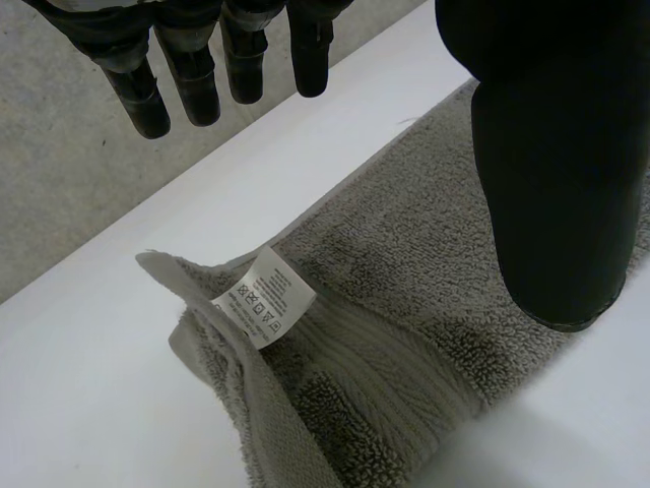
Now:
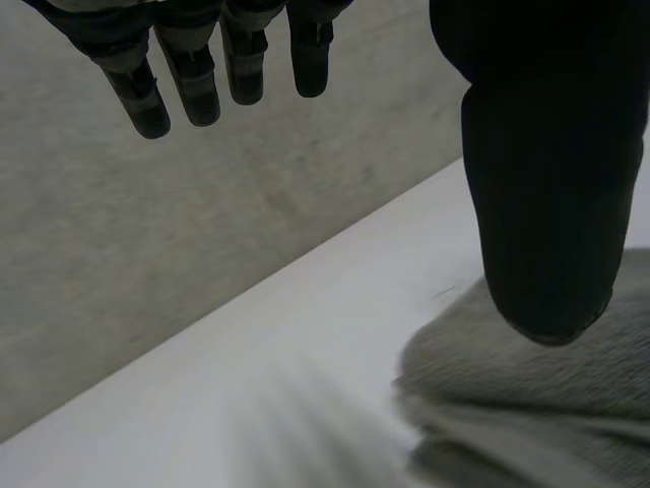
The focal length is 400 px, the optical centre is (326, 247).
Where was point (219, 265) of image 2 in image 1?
[176, 128]
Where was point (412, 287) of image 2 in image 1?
[378, 122]
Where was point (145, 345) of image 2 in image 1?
[111, 215]
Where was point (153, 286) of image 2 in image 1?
[107, 152]
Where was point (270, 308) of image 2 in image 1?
[235, 164]
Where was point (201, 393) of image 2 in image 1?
[173, 244]
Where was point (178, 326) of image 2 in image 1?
[142, 195]
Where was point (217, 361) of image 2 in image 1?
[186, 216]
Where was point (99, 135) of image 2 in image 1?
out of view
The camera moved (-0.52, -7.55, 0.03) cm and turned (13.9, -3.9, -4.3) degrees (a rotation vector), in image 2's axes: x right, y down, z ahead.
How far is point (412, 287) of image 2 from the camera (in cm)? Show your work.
Match in image 1: (378, 122)
Lens distortion: small
Without the rotation = (378, 122) rotated by (-13.9, 3.9, 4.3) degrees = (409, 227)
Disparity in y = 227 − 287 = -60 px
Pixels from centre = 227 − 247 = -20 px
Depth = (focal length × move down − pixels from centre × move ahead) / disparity = (400 × (-7.55) − (-20) × 0.03) / (-60) = (-3020 − (-0.6)) / (-60) = -3019.4 / (-60) = 50.3 cm
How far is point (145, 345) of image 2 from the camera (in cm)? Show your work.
Match in image 1: (111, 215)
Lens distortion: small
Without the rotation = (111, 215) rotated by (-13.9, 3.9, 4.3) degrees = (143, 297)
Disparity in y = 297 − 345 = -48 px
Pixels from centre = 297 − 247 = 50 px
Depth = (focal length × move down − pixels from centre × move ahead) / disparity = (400 × (-7.55) − 50 × 0.03) / (-48) = (-3020 − 1.5) / (-48) = -3021.5 / (-48) = 62.9 cm
